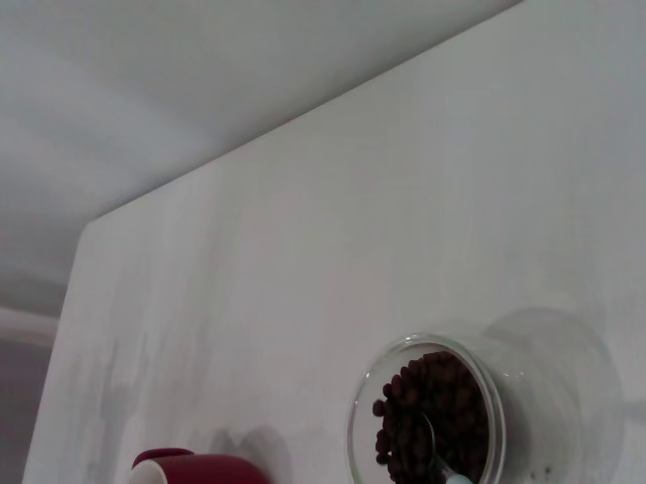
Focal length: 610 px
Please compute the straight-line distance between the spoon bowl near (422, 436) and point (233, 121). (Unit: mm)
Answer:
Roughly 398 mm in a straight line.
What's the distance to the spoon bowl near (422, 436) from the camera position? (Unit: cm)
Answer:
Its depth is about 27.6 cm.
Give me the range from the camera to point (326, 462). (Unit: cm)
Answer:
40.9 cm, roughly.
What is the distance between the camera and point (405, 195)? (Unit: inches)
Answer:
Depth: 16.5 in.
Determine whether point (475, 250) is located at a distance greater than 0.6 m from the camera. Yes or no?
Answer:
No.
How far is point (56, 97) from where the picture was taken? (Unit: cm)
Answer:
About 58.1 cm from the camera.
